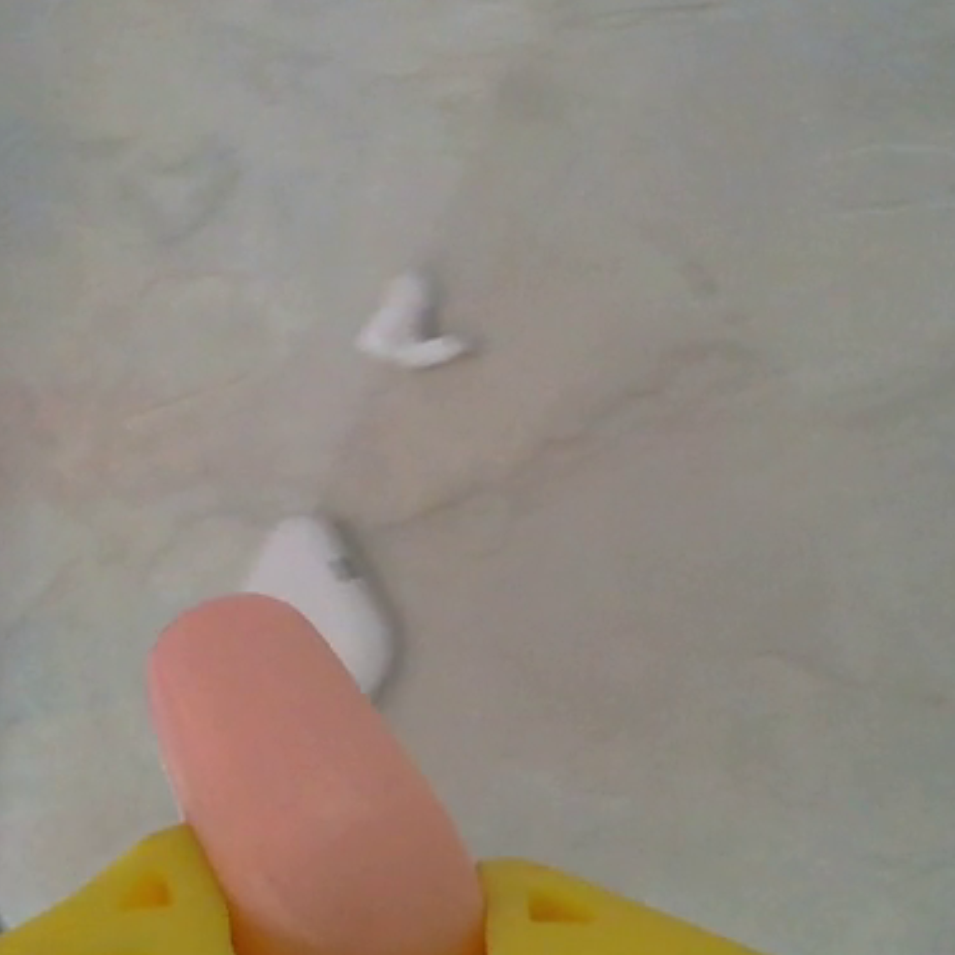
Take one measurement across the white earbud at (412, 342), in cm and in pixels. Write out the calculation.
Actual size: about 2.2 cm
Opposite edges: (383, 298), (429, 368)
Size in the image = sqrt((429 - 383)^2 + (368 - 298)^2) = 84 px
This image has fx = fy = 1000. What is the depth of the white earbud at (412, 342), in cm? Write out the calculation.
Depth = focal length * actual size / size in the image = 1000 * 2.2 / 84 = 26.2 cm
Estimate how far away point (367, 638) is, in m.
0.274
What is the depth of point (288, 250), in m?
0.315
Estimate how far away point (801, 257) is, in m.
0.179
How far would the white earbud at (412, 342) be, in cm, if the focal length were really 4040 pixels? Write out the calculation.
Depth = focal length * actual size / size in the image = 4040 * 2.2 / 84 = 105.8 cm
